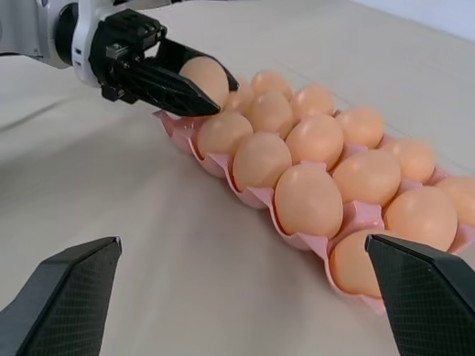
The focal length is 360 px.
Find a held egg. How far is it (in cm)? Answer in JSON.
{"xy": [205, 78], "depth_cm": 26.1}
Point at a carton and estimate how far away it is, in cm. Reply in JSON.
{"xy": [251, 197], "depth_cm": 24.1}
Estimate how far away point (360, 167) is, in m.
0.225
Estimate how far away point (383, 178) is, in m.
0.222
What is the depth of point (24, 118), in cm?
35.5
